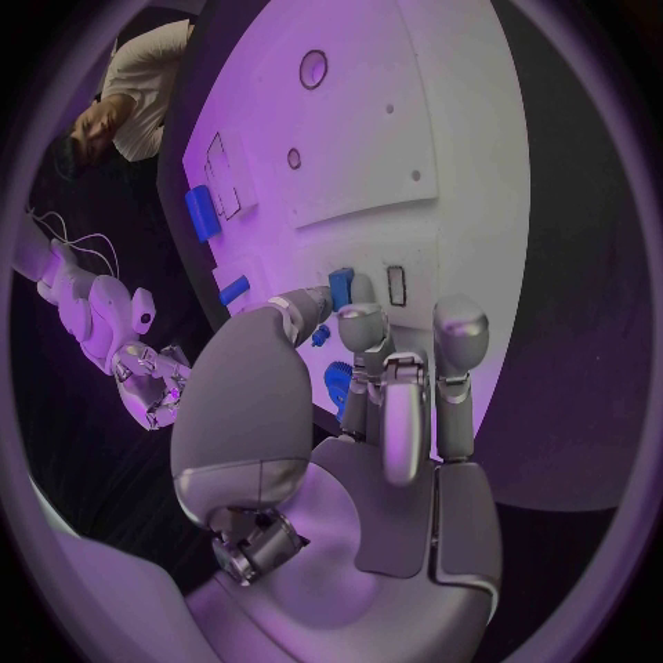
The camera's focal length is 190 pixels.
### Guess how far the surface at (442, 234) is from the lens. Round it.
Roughly 9 cm.

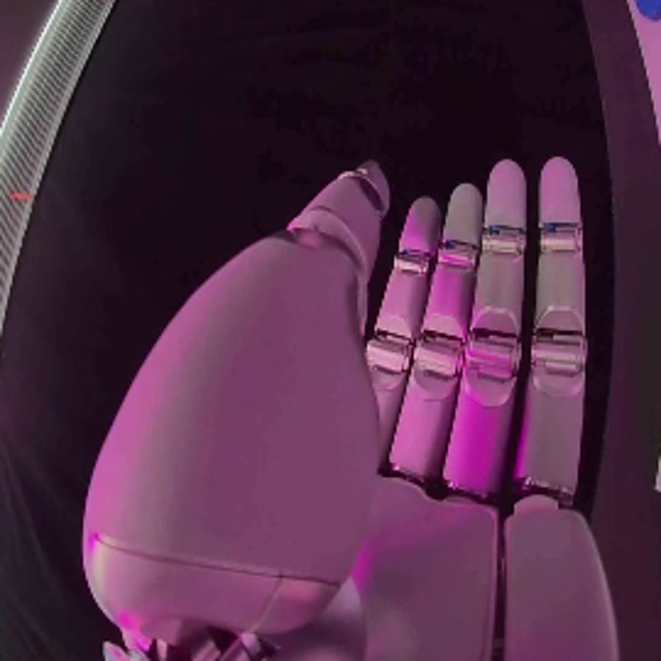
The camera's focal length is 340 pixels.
### Guess how far the surface at (419, 187) is from the lens. Round it.
Roughly 56 cm.

